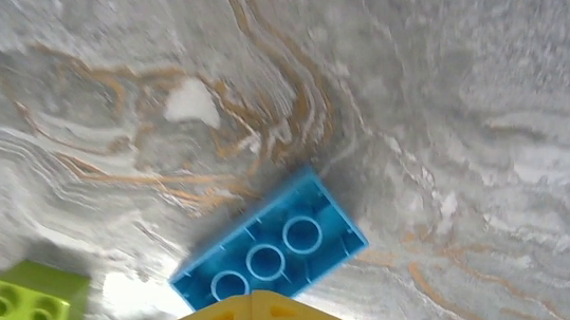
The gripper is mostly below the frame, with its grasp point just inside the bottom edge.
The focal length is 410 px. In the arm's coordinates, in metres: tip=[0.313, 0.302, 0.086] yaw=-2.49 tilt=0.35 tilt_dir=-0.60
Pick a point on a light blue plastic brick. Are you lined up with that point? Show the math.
Light blue plastic brick: pixel (293, 239)
Spot straight below the gripper: (266, 246)
Error right in the image ~ 0.009 m
Error up in the image ~ 0.003 m
Image right, in the arm's axes = (cos(yaw), sin(yaw)) = (cos(-2.49), sin(-2.49)) = (-0.795, -0.606)
Image up, in the arm's axes = (-sin(yaw), cos(yaw)) = (0.606, -0.795)
Move = error right * image right + error up * image up = 0.009 * (-0.795, -0.606) + 0.003 * (0.606, -0.795) = (-0.005, -0.008) m
Target = tip + move = (0.313, 0.302) + (-0.005, -0.008) = (0.308, 0.294) m
Length of the move = sqrt((-0.005)**2 + (-0.008)**2) = 0.009 m
Lined up (within 0.02 m)? 0.009 < 0.02, so yes
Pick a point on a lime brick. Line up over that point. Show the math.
Lime brick: pixel (37, 300)
Spot straight below the gripper: (266, 246)
Error right in the image ~ -0.088 m
Error up in the image ~ -0.023 m
Image right, in the arm's axes = (cos(yaw), sin(yaw)) = (cos(-2.49), sin(-2.49)) = (-0.795, -0.606)
Image up, in the arm's axes = (-sin(yaw), cos(yaw)) = (0.606, -0.795)
Move = error right * image right + error up * image up = -0.088 * (-0.795, -0.606) + (-0.023) * (0.606, -0.795) = (0.056, 0.072) m
Target = tip + move = (0.313, 0.302) + (0.056, 0.072) = (0.369, 0.374) m
Length of the move = sqrt(0.056**2 + 0.072**2) = 0.091 m
Lined up before the move (within 0.02 m)? 0.091 >= 0.02, so no
